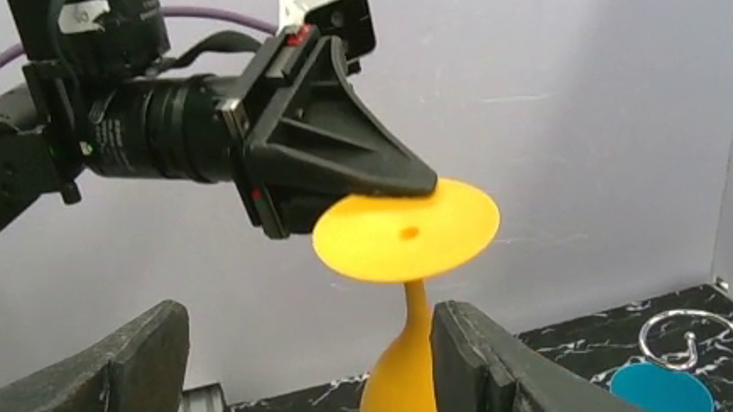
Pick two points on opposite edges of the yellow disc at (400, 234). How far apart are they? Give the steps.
True span ≈ 7.2 cm
Edge pixels: (316, 250), (499, 216)
Apparent span = sqrt((499 - 316)^2 + (250 - 216)^2) = 186 px
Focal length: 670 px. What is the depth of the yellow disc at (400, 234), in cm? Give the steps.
Depth = focal length * true span / apparent span = 670 * 7.2 / 186 = 25.9 cm
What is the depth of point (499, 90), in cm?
77.8
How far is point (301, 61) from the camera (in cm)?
33.7
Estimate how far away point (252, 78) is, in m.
0.32
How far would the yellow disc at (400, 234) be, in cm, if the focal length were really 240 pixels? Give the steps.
Depth = focal length * true span / apparent span = 240 * 7.2 / 186 = 9.3 cm
